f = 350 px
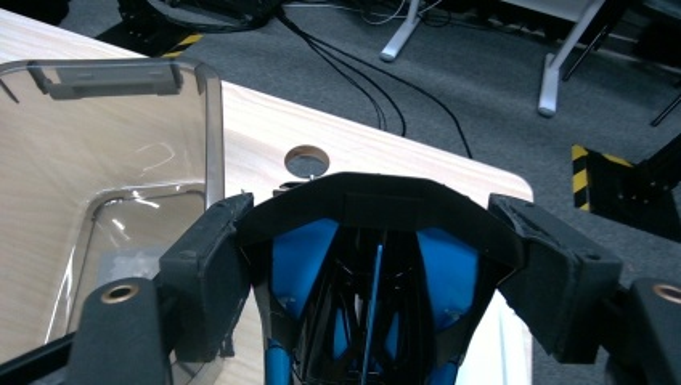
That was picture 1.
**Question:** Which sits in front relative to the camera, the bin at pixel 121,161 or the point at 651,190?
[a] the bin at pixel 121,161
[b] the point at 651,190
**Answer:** [a] the bin at pixel 121,161

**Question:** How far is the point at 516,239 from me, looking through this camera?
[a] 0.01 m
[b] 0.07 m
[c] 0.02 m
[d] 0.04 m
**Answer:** [b] 0.07 m

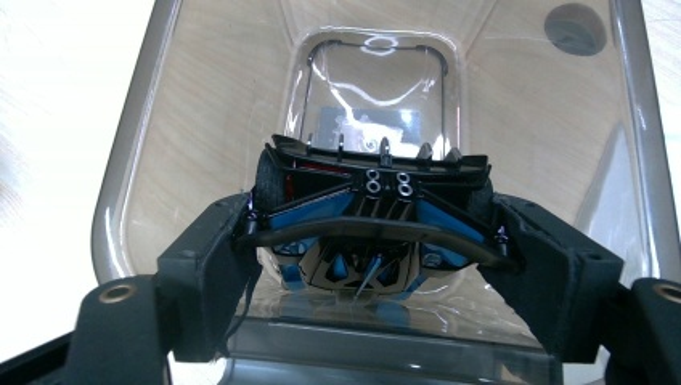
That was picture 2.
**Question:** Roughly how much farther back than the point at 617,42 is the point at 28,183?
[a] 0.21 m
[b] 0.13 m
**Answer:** [b] 0.13 m

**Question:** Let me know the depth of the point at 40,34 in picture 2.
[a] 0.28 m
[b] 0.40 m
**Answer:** [a] 0.28 m

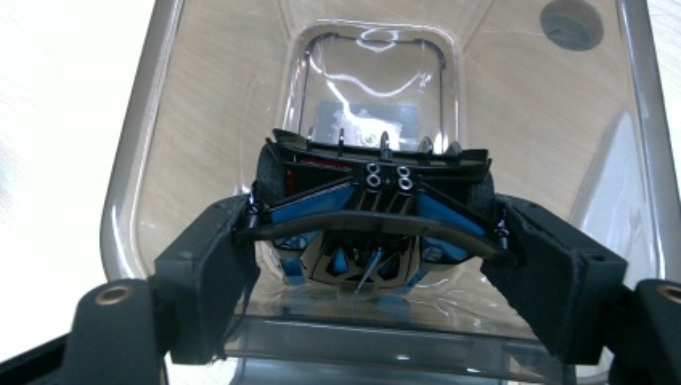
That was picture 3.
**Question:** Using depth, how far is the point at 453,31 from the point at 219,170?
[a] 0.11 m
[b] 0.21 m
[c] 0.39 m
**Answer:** [b] 0.21 m

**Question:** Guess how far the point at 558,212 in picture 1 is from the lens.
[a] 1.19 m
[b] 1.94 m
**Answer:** [a] 1.19 m

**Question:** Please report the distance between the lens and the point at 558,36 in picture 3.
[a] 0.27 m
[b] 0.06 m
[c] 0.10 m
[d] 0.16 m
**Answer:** [a] 0.27 m

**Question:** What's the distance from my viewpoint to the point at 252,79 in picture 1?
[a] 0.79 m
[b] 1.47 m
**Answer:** [b] 1.47 m

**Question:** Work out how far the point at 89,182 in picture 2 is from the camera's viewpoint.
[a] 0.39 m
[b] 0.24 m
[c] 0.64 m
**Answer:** [b] 0.24 m

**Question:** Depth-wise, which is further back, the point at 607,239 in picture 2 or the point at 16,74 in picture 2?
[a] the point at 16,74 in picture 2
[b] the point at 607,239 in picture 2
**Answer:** [a] the point at 16,74 in picture 2

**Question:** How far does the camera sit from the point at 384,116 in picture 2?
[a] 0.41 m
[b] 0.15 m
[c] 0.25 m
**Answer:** [c] 0.25 m

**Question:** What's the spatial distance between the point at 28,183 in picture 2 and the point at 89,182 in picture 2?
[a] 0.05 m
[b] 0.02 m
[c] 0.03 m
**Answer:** [a] 0.05 m

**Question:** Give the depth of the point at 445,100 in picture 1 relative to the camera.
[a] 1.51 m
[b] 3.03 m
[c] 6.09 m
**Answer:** [a] 1.51 m

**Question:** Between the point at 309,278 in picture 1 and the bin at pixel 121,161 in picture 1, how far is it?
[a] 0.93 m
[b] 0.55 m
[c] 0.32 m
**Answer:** [c] 0.32 m

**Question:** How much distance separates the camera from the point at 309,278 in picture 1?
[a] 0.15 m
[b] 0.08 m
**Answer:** [b] 0.08 m

